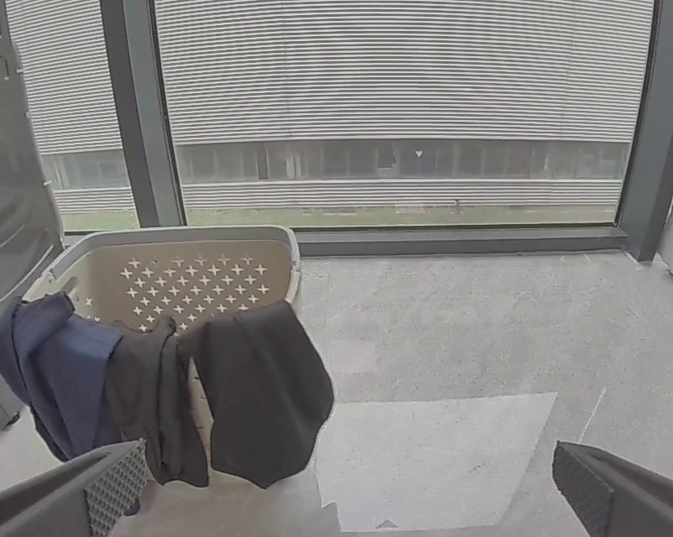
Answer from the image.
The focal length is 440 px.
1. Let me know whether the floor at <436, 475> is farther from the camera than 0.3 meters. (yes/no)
yes
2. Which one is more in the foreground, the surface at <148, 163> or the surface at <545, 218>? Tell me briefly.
The surface at <148, 163>, it seems.
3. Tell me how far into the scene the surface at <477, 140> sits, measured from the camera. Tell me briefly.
Roughly 1.207 meters.
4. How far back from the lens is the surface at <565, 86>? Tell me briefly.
Maybe 1.104 meters.
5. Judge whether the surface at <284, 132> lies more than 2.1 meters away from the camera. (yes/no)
no
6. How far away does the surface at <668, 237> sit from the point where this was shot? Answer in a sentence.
It's roughly 1.117 meters from the lens.
